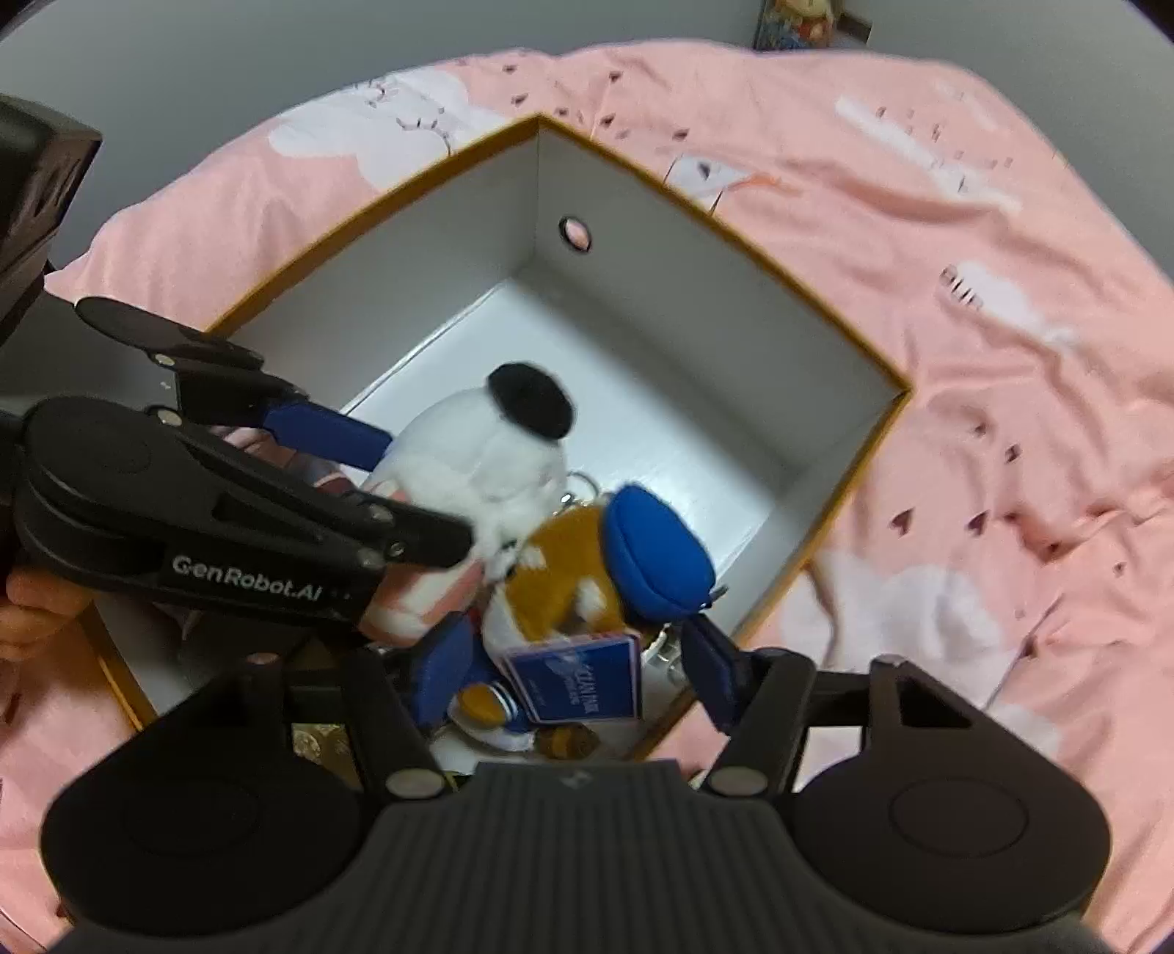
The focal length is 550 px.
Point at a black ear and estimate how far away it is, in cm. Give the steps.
Pixel: (527, 395)
Opposite edges: (492, 373), (571, 425)
Size in the image = sqrt((571 - 492)**2 + (425 - 373)**2) = 95 px
Actual size ~ 3.5 cm
Distance = focal length * actual size / size in the image = 550 * 3.5 / 95 = 20.3 cm
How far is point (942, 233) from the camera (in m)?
0.369
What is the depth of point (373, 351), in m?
0.273
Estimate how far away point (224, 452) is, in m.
0.112
